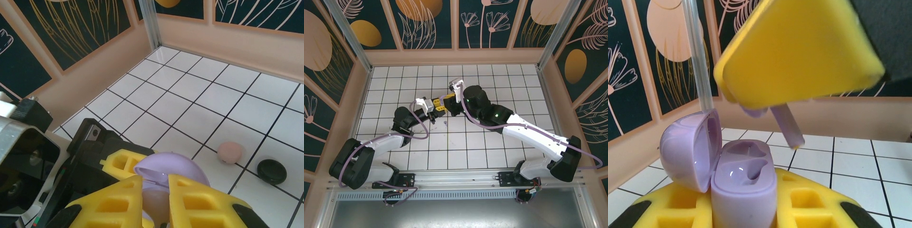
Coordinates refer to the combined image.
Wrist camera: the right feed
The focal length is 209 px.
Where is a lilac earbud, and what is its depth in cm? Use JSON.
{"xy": [784, 124], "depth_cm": 7.4}
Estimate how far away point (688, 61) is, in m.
0.826
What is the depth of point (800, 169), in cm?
51.5
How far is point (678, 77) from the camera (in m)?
0.776
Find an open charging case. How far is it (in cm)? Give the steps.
Location: (743, 178)
Edges: (679, 119), (773, 218)
Size in the image = sqrt((773 - 679)**2 + (218 - 119)**2) = 137 px
Real size ~ 4.4 cm
Depth = focal length * real size / size in the image = 209 * 4.4 / 137 = 6.7 cm
